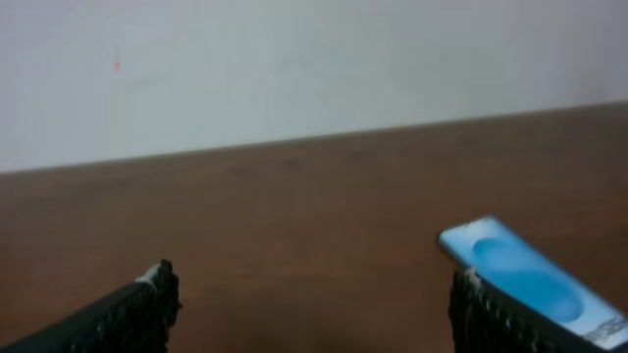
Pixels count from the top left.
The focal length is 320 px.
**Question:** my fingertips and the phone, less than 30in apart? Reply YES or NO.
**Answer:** YES

